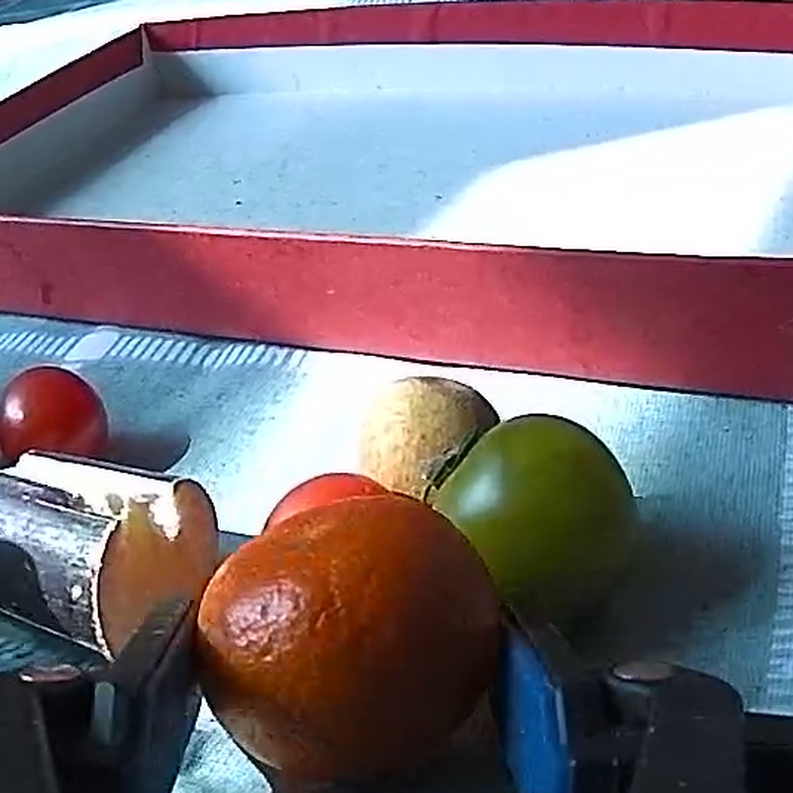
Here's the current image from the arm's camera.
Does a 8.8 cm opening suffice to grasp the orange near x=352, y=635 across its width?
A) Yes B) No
A

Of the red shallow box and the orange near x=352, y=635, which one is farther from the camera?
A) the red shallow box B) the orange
A

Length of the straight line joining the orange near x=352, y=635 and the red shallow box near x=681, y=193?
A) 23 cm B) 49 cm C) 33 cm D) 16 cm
A

